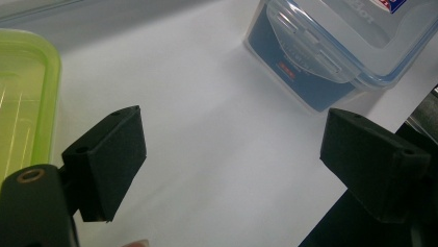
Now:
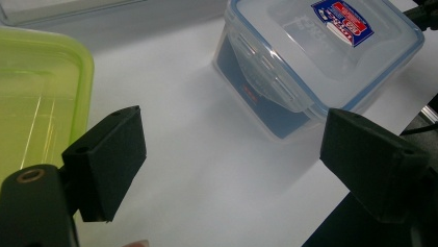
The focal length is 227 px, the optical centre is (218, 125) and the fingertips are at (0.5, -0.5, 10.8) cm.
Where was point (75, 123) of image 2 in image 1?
[40, 126]
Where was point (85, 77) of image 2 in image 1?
[51, 76]
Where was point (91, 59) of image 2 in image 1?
[56, 57]
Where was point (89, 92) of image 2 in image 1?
[56, 91]
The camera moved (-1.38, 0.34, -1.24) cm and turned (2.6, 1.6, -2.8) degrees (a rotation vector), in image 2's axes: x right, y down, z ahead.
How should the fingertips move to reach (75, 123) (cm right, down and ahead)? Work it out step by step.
Same point in image 1: (40, 126)
Lens distortion: small
Corrected for the turn = (40, 126) rotated by (-2.6, -1.6, 2.8) degrees = (29, 127)
Parallax in x = 29 - 75 = -46 px
Pixels from centre = 29 - 218 = -189 px
Depth = (focal length * move right - pixels from centre * move ahead) / parallax = (227 * (-1.38) - (-189) * (-1.24)) / (-46) = (-313.26 - 234.36) / (-46) = -547.62 / (-46) = 11.9 cm
Right of the camera = (x - centre x) * depth / focal length = (75 - 218) * 11.9 / 227 = -7.5 cm
Down from the camera = (y - centre y) * depth / focal length = (123 - 125) * 11.9 / 227 = -0.1 cm
Offset = (right, down, depth) - fingertips = (-7.5, -0.1, 11.9) - (0.5, -0.5, 10.8) = (-8.0, 0.4, 1.1) cm
Would the fingertips close on that exact spot? no
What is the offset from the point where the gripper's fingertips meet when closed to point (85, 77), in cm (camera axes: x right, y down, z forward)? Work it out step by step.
Same point in image 1: (51, 76)
Lens distortion: small
Corrected for the turn = (51, 76) rotated by (-2.6, -1.6, 2.8) degrees = (45, 77)
Parallax in x = 45 - 85 = -40 px
Pixels from centre = 45 - 218 = -173 px
Depth = (focal length * move right - pixels from centre * move ahead) / parallax = (227 * (-1.38) - (-173) * (-1.24)) / (-40) = (-313.26 - 214.52) / (-40) = -527.78 / (-40) = 13.2 cm
Right of the camera = (x - centre x) * depth / focal length = (85 - 218) * 13.2 / 227 = -7.7 cm
Down from the camera = (y - centre y) * depth / focal length = (77 - 125) * 13.2 / 227 = -2.8 cm
Offset = (right, down, depth) - fingertips = (-7.7, -2.8, 13.2) - (0.5, -0.5, 10.8) = (-8.2, -2.3, 2.4) cm
Would the fingertips close on that exact spot? no
